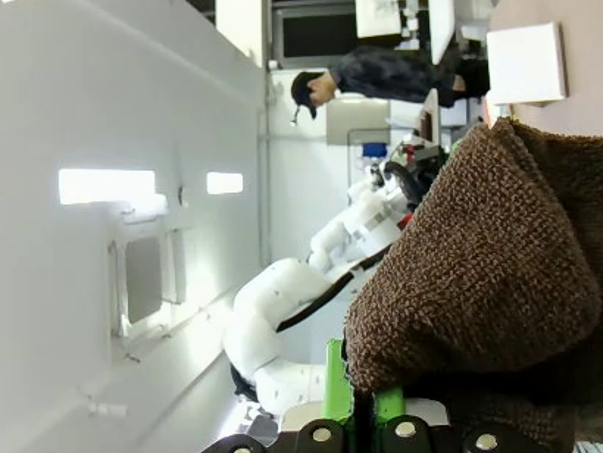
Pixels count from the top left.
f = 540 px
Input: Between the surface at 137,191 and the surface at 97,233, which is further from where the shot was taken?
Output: the surface at 137,191
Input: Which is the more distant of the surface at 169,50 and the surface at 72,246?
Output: the surface at 169,50
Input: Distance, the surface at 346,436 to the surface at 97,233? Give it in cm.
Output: 294 cm
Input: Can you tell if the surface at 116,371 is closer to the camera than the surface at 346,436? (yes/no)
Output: no
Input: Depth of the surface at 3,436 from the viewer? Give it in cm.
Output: 193 cm
